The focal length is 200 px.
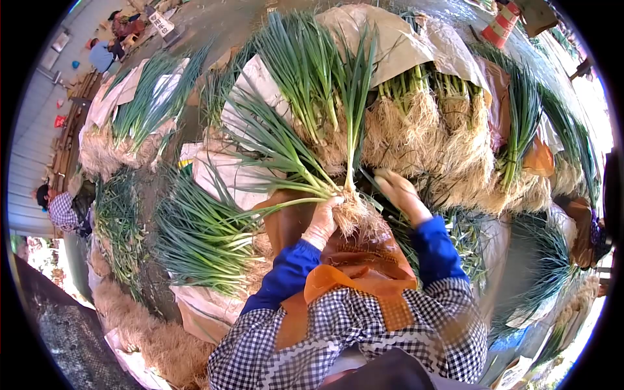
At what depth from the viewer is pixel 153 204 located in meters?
1.070

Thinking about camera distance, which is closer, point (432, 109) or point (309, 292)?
point (309, 292)

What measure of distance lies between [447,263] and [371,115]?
43.4 centimetres

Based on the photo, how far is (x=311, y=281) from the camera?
0.334 metres

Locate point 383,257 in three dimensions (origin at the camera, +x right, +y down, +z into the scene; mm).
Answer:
(189, 166, 510)

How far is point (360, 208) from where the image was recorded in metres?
0.479

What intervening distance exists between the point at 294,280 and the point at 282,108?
55.1 cm

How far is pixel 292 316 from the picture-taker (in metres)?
0.273

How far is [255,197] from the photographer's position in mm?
939

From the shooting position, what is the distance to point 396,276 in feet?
1.483

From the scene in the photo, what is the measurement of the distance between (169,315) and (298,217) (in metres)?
1.407

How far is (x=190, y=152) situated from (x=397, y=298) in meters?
1.287

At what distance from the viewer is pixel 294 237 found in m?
0.540

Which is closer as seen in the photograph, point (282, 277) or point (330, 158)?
point (282, 277)

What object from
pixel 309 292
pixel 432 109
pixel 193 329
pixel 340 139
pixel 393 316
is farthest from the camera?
pixel 193 329

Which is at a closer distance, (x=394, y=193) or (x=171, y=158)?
(x=394, y=193)

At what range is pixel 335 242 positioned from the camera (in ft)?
1.754

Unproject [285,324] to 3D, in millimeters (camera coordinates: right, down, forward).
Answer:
(-43, 192, 256)

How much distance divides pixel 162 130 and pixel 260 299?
4.660 feet

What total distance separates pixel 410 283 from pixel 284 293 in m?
0.262

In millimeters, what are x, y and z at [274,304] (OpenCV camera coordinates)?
(-83, 219, 360)

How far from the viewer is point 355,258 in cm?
51.5

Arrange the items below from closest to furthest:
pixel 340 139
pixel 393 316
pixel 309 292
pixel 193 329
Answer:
1. pixel 393 316
2. pixel 309 292
3. pixel 340 139
4. pixel 193 329
